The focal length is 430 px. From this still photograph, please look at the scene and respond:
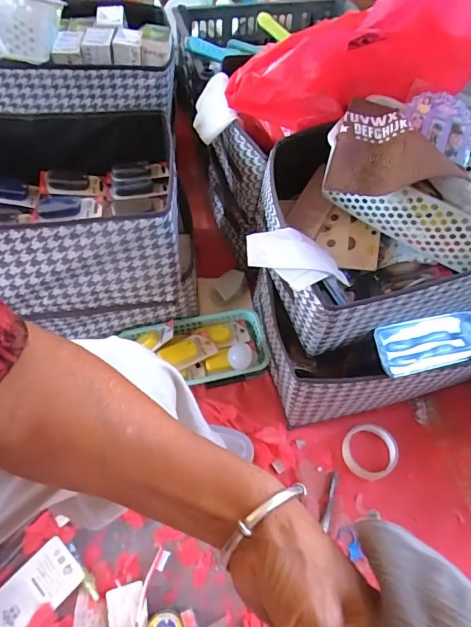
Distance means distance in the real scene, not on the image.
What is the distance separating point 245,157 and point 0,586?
0.742 metres

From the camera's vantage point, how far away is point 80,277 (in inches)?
24.35

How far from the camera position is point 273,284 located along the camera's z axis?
2.310 feet

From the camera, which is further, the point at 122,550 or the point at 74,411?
the point at 122,550

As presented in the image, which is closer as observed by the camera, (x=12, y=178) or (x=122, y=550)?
(x=122, y=550)

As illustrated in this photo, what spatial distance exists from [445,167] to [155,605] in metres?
0.683

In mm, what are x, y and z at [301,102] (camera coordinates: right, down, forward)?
(95, -304, 598)

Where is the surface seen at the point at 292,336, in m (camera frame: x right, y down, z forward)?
(0.094, 0.037, 0.709)

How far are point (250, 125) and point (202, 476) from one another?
0.623 meters

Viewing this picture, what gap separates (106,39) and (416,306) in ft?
2.389

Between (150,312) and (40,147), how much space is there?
33.6 centimetres

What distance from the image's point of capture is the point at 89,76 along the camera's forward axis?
2.479ft

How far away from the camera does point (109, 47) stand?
759 millimetres

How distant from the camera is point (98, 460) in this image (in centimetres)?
25.5

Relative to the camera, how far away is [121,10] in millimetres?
804

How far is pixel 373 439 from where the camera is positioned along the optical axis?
74.7 cm

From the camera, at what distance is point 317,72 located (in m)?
0.563

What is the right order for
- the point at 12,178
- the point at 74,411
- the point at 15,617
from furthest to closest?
the point at 12,178 → the point at 15,617 → the point at 74,411

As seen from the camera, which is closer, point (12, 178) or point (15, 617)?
point (15, 617)

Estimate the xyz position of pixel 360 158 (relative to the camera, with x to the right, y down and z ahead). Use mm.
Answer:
(164, -204, 547)

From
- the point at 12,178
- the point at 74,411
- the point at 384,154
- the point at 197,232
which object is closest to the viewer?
the point at 74,411

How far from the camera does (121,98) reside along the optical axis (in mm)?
803

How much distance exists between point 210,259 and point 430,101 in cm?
52.9
